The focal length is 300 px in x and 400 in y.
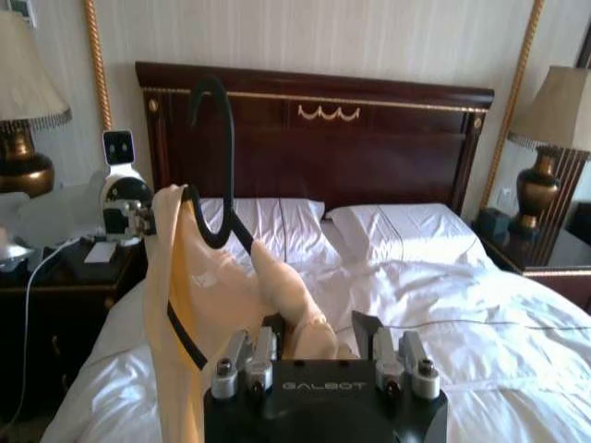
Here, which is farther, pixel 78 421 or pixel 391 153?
pixel 391 153

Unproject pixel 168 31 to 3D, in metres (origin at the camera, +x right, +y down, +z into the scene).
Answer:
(-0.648, -0.732, 1.485)

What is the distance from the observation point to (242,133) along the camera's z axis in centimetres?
163.9

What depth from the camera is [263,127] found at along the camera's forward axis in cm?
164.5

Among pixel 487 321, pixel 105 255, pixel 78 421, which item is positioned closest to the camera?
pixel 78 421

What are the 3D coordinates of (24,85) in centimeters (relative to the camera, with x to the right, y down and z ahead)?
(-113.1, -44.1, 123.1)

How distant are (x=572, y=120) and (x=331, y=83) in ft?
4.11

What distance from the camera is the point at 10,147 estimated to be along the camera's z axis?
130.1cm

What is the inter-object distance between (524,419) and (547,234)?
141.5cm

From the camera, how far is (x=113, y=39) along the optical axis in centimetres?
147.0

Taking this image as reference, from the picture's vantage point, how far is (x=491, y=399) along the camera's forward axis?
0.93 m

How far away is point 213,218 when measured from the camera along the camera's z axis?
152.0 cm

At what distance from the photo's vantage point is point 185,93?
1.53 meters

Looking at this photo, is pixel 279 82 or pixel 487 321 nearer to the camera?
pixel 487 321

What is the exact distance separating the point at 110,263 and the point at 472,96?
202.7 cm

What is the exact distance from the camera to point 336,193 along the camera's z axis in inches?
72.20

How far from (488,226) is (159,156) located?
193.9cm

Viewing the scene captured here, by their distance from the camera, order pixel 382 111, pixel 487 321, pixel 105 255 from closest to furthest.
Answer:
pixel 487 321 < pixel 105 255 < pixel 382 111

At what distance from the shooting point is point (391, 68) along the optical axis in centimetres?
168.2

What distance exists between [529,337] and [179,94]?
5.677 ft

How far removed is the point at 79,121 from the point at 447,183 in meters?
2.15

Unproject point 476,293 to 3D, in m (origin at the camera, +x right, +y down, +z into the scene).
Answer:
(0.725, 0.199, 1.213)

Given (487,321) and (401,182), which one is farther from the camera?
(401,182)
